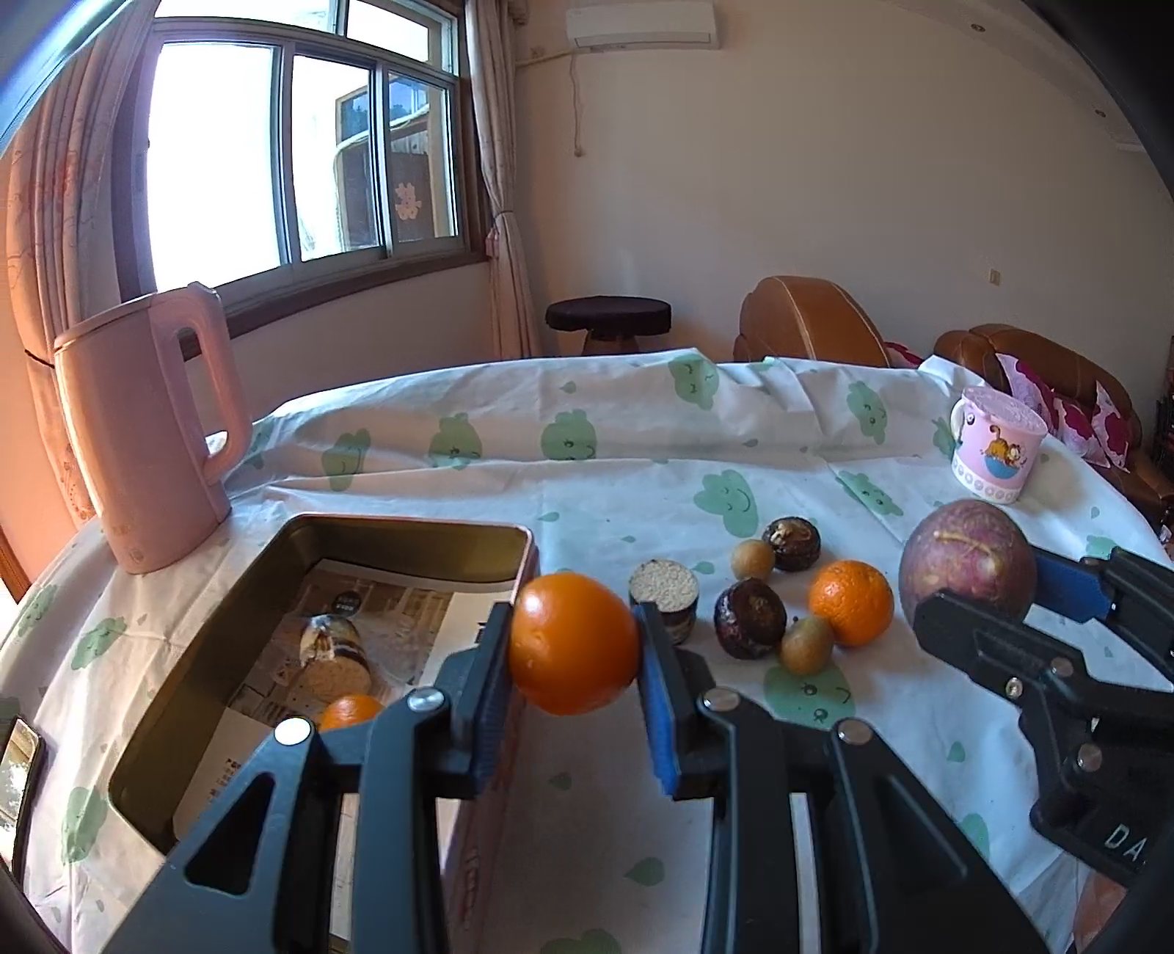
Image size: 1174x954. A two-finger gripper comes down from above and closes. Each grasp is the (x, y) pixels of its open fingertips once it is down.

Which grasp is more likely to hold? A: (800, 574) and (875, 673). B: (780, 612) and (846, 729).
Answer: A

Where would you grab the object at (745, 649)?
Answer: [[809, 580], [857, 663]]

